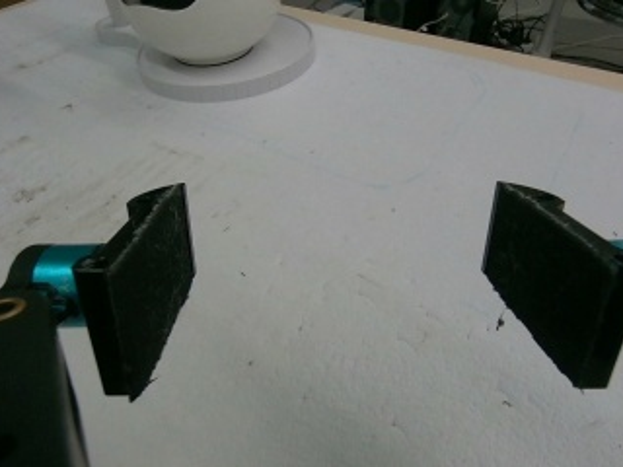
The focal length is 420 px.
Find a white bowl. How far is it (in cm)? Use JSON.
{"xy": [207, 34], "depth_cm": 32.8}
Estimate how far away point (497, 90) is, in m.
0.331
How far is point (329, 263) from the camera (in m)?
0.221
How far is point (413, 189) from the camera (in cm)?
25.7
